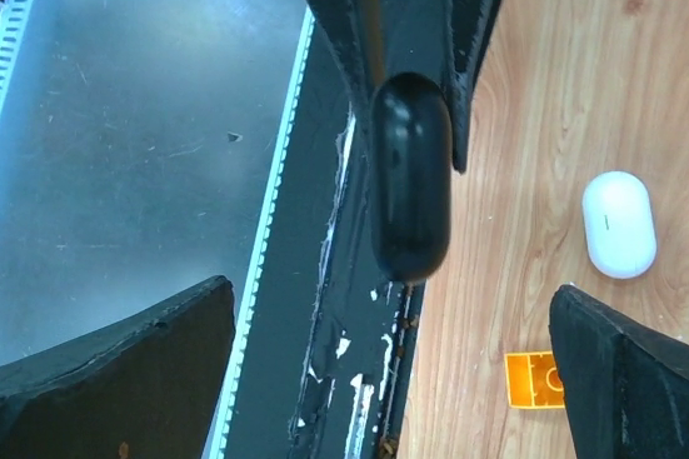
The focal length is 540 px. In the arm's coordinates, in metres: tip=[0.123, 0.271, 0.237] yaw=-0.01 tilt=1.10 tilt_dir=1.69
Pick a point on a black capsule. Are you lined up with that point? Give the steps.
Black capsule: at (409, 194)
Going straight down, the gripper lands at: (492, 320)
Error right in the picture ~ 0.005 m, ignoring height (the point only appears left of the landing spot because of the viewpoint)
Error up in the picture ~ 0.028 m
Picture right, in the arm's axes = (cos(yaw), sin(yaw)) = (cos(-0.01), sin(-0.01)) = (1.000, -0.010)
Picture up, in the arm's axes = (-sin(yaw), cos(yaw)) = (0.010, 1.000)
Move = error right * picture right + error up * picture up = 0.005 * (1.000, -0.010) + 0.028 * (0.010, 1.000) = (0.005, 0.028) m
New position = tip + move = (0.123, 0.271) + (0.005, 0.028) = (0.128, 0.299) m
Length of the move = sqrt(0.005**2 + 0.028**2) = 0.028 m
Lined up (within 0.02 m)? 0.028 >= 0.02, so no
